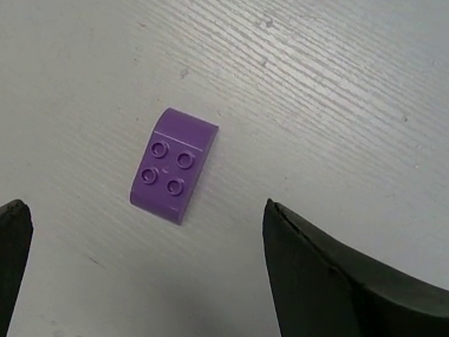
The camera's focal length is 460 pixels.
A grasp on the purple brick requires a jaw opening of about 0.033 meters.
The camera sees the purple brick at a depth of 0.259 meters.
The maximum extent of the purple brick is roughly 0.060 meters.
